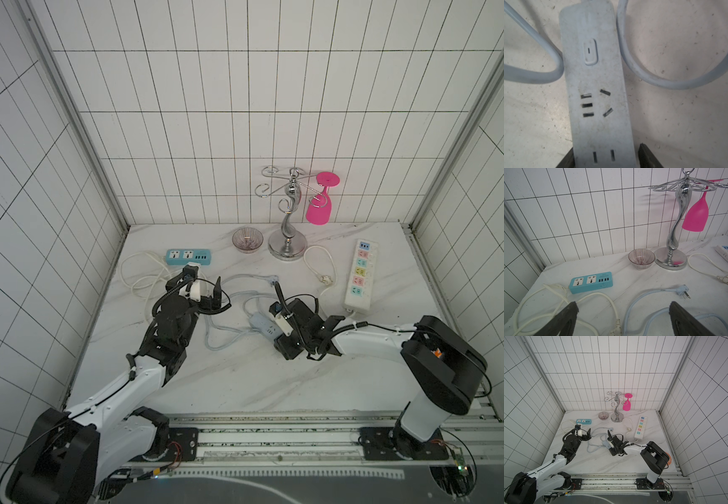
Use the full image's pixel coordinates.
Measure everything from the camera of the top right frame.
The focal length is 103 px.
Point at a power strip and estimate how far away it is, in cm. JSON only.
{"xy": [594, 79], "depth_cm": 7.9}
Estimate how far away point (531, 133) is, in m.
0.106
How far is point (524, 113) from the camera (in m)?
0.107
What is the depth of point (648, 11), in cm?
9.9
